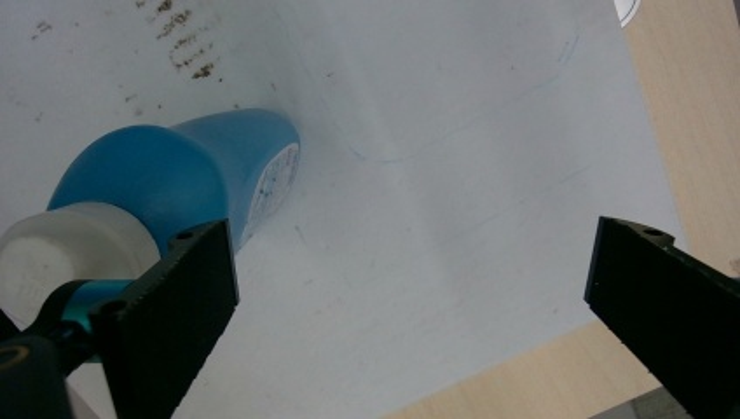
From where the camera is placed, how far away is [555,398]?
1.135 feet

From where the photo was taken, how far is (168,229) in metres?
0.106

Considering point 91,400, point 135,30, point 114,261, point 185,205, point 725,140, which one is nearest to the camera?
point 114,261

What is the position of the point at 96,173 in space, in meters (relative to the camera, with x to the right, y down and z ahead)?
(-0.076, -0.010, 0.105)

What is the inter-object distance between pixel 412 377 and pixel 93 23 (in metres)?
0.356

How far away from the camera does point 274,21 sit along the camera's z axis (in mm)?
250

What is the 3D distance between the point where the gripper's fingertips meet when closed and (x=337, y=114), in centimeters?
17.4

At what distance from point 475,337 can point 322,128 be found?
0.696ft

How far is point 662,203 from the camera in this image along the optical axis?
29.1 cm

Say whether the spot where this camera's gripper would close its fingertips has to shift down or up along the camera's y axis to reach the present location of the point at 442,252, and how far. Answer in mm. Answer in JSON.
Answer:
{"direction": "down", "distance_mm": 27}

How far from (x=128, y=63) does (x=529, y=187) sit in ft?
0.973

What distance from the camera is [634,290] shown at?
3.22 inches

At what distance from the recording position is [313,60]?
0.844 ft

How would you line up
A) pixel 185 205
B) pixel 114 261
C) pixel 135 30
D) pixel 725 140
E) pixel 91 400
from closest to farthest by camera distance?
pixel 114 261 < pixel 185 205 < pixel 135 30 < pixel 725 140 < pixel 91 400

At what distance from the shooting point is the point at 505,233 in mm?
294

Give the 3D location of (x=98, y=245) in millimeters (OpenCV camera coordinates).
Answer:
(-62, 8, 86)

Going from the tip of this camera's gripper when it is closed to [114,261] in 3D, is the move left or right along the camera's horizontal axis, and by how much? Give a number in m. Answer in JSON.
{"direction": "left", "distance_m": 0.069}

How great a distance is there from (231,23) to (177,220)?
19.4 centimetres

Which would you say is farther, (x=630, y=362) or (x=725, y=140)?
(x=630, y=362)

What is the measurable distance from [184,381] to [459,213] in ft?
0.790

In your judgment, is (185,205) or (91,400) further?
(91,400)

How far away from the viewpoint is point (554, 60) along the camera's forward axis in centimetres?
26.1

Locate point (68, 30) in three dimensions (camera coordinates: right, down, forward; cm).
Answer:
(-19.8, -11.7, 24.8)

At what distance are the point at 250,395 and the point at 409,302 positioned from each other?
16.3cm

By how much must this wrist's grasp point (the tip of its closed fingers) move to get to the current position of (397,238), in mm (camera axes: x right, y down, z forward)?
(12, 16, 180)

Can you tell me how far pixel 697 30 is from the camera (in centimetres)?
26.9

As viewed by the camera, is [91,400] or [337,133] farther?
[91,400]
